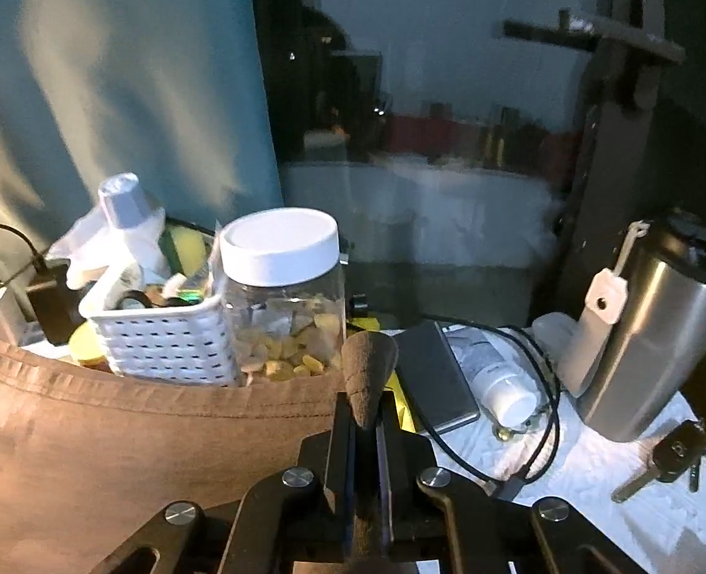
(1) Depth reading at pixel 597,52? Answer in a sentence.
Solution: It's roughly 0.237 meters from the lens.
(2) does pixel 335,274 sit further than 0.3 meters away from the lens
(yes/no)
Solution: no
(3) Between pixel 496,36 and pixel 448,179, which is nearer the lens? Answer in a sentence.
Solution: Pixel 496,36 is closer to the camera.
